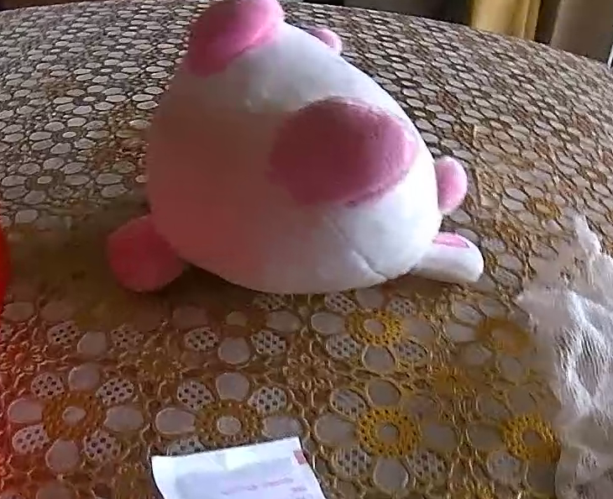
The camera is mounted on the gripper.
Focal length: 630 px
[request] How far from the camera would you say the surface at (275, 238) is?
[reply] 0.18 m
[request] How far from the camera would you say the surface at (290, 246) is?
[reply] 0.18 m
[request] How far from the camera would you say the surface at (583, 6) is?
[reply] 1.36 m
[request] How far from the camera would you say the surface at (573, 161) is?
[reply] 0.35 m
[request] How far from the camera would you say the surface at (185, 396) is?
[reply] 0.19 m
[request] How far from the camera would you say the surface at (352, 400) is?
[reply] 0.19 m
